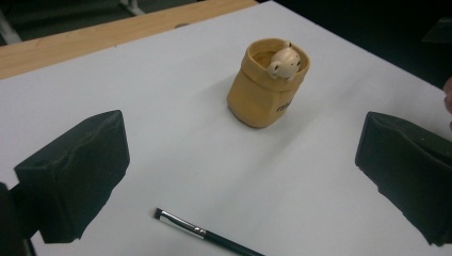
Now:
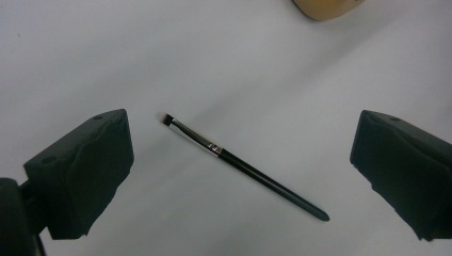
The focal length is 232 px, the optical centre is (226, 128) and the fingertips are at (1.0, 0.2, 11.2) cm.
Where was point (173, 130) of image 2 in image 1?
[163, 222]
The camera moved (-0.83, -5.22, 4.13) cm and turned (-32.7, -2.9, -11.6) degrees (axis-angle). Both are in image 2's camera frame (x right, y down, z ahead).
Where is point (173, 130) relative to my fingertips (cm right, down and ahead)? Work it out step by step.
Match in image 1: (163, 222)
Lens distortion: small
Without the rotation = (163, 222) rotated by (32.7, 2.9, 11.6) degrees = (175, 72)
Parallax in y = 72 - 130 = -58 px
Pixels from centre = 72 - 128 = -56 px
Depth = (focal length × move down - pixels from centre × move ahead) / parallax = (232 × (-5.22) - (-56) × 4.13) / (-58) = (-1211.04 - (-231.28)) / (-58) = -979.76 / (-58) = 16.9 cm
Right of the camera = (x - centre x) × depth / focal length = (173 - 226) × 16.9 / 232 = -3.9 cm
Down from the camera = (y - centre y) × depth / focal length = (130 - 128) × 16.9 / 232 = 0.1 cm
Offset = (right, down, depth) - fingertips = (-3.9, 0.1, 16.9) - (1.0, 0.2, 11.2) = (-4.9, -0.1, 5.7) cm
Between the fingers? no
